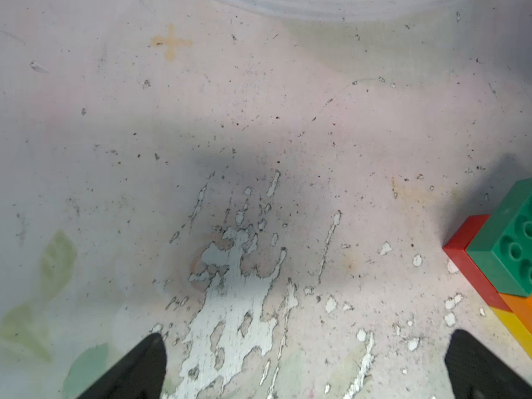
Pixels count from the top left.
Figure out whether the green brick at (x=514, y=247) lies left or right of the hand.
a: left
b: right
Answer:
b
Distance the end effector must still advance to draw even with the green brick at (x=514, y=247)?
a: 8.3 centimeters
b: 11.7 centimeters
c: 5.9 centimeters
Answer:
c
